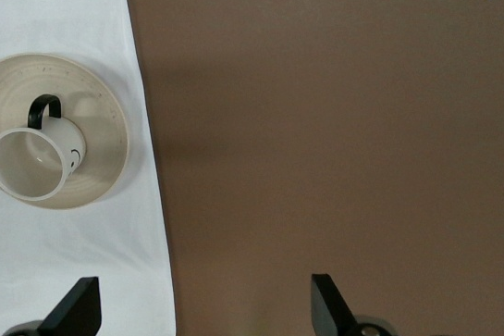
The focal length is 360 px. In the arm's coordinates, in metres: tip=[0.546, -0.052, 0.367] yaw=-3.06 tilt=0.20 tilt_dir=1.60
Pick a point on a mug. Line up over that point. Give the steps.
Mug: pixel (29, 163)
Spot straight below the gripper: (221, 113)
Offset right in the picture ≈ -0.274 m
Offset up in the picture ≈ -0.061 m
Picture right, in the arm's axes = (cos(yaw), sin(yaw)) = (cos(-3.06), sin(-3.06)) = (-0.997, -0.082)
Picture up, in the arm's axes = (-sin(yaw), cos(yaw)) = (0.082, -0.997)
Move = offset right × picture right + offset up × picture up = -0.274 × (-0.997, -0.082) + (-0.061) × (0.082, -0.997) = (0.268, 0.083) m
Goal = tip + move = (0.546, -0.052) + (0.268, 0.083) = (0.814, 0.031) m
Length of the move = √(0.268² + 0.083²) = 0.281 m
Already lined up (within 0.02 m)? 0.281 ≥ 0.02, so no
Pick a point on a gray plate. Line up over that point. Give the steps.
Gray plate: pixel (106, 113)
Spot straight below the gripper: (221, 113)
Offset right in the picture ≈ -0.160 m
Offset up in the picture ≈ 0.006 m
Picture right, in the arm's axes = (cos(yaw), sin(yaw)) = (cos(-3.06), sin(-3.06)) = (-0.997, -0.082)
Picture up, in the arm's axes = (-sin(yaw), cos(yaw)) = (0.082, -0.997)
Move = offset right × picture right + offset up × picture up = -0.160 × (-0.997, -0.082) + 0.006 × (0.082, -0.997) = (0.160, 0.007) m
Goal = tip + move = (0.546, -0.052) + (0.160, 0.007) = (0.706, -0.045) m
Length of the move = √(0.160² + 0.007²) = 0.160 m
Already lined up (within 0.02 m)? 0.160 ≥ 0.02, so no
